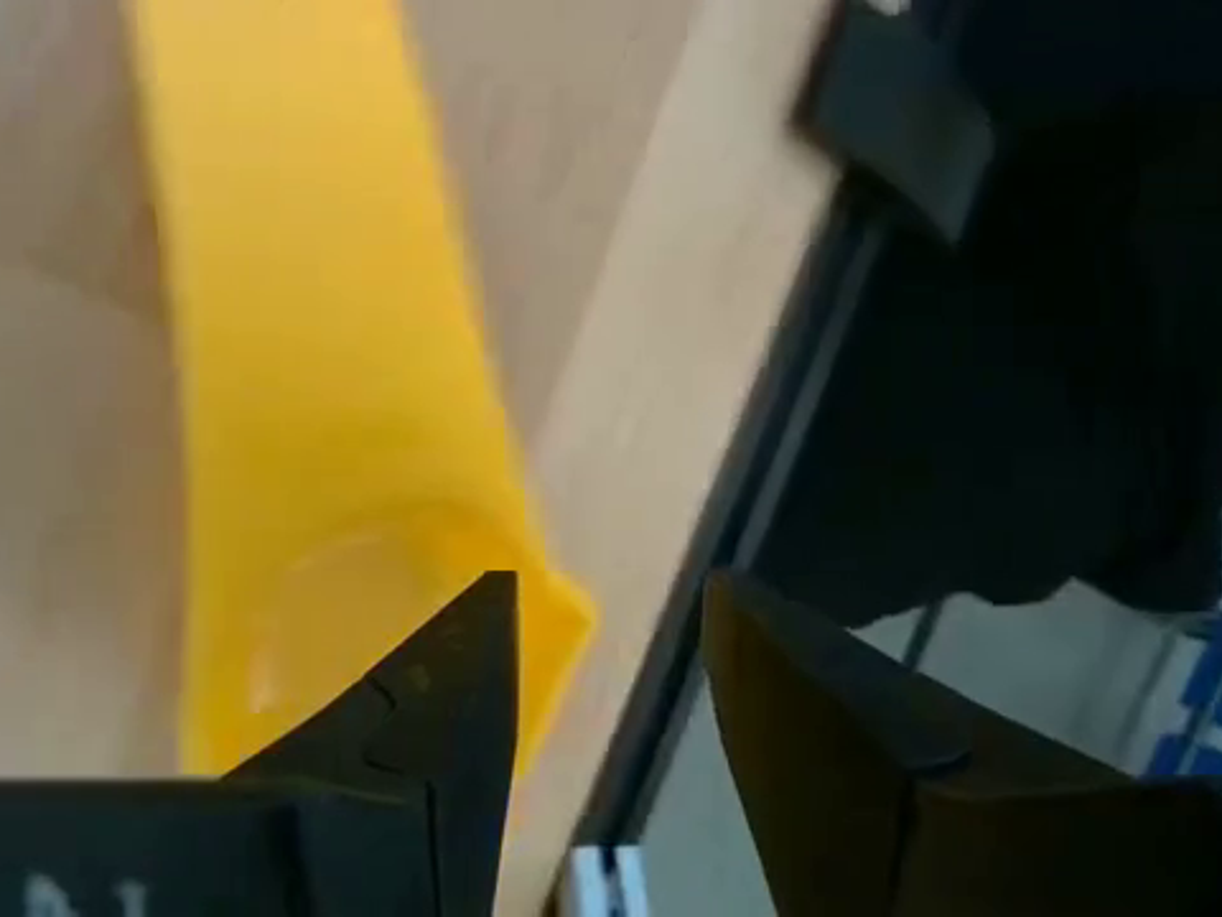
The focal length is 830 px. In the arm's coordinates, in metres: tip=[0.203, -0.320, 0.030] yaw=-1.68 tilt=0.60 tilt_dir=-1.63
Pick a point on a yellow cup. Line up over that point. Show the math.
Yellow cup: pixel (352, 472)
Spot straight below the gripper: (485, 533)
Offset right in the picture ~ -0.022 m
Offset up in the picture ~ 0.014 m
Picture right, in the arm's axes = (cos(yaw), sin(yaw)) = (cos(-1.68), sin(-1.68)) = (-0.109, -0.994)
Picture up, in the arm's axes = (-sin(yaw), cos(yaw)) = (0.994, -0.109)
Move = offset right * picture right + offset up * picture up = -0.022 * (-0.109, -0.994) + 0.014 * (0.994, -0.109) = (0.016, 0.020) m
Target = tip + move = (0.203, -0.320) + (0.016, 0.020) = (0.219, -0.300) m
Length of the move = sqrt(0.016**2 + 0.020**2) = 0.026 m
Already lined up (within 0.02 m)? 0.026 >= 0.02, so no
